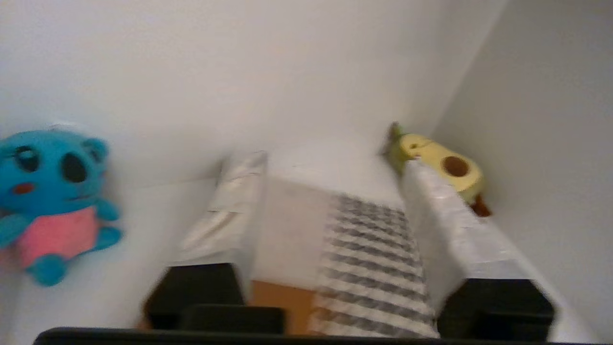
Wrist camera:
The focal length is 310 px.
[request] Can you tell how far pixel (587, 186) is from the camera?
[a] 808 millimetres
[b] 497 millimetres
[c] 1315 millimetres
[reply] [b] 497 millimetres
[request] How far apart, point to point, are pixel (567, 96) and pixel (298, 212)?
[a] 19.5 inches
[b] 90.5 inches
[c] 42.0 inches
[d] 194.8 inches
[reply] [a] 19.5 inches
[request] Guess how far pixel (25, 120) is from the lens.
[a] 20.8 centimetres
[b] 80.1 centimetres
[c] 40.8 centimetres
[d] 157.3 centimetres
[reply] [c] 40.8 centimetres
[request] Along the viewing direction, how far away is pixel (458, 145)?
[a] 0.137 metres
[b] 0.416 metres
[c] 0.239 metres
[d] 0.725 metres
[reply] [d] 0.725 metres
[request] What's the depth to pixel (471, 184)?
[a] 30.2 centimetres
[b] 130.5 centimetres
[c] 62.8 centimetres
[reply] [c] 62.8 centimetres
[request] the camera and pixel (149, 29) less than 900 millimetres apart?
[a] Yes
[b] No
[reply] [a] Yes
